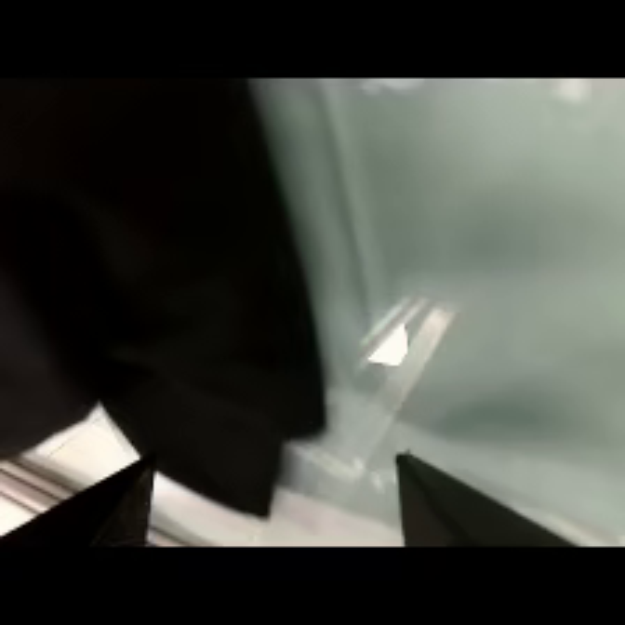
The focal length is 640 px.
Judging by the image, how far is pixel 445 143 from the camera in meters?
0.13

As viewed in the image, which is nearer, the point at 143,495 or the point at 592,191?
the point at 592,191

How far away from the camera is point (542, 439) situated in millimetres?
158

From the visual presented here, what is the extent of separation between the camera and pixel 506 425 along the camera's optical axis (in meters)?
0.16

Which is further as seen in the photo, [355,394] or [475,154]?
[355,394]

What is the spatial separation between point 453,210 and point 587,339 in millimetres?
39

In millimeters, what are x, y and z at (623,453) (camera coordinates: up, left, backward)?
(-24, -80, -146)

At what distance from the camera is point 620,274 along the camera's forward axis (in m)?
0.12

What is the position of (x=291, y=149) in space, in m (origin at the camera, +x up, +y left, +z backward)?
(0.047, -0.005, -0.153)

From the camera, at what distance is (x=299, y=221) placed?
16.5cm

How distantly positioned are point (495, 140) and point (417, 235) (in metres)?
0.03

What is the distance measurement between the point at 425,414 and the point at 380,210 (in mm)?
61

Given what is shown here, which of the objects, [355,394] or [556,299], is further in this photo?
[355,394]

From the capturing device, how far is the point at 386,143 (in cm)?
13.9

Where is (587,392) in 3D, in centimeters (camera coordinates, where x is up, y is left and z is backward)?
(-1.0, -7.0, -14.3)

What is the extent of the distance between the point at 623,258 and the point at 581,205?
0.01 m

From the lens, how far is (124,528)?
0.535ft

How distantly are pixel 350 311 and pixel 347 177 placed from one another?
38 millimetres

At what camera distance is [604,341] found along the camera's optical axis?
0.13 meters

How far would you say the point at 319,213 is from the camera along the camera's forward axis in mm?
160
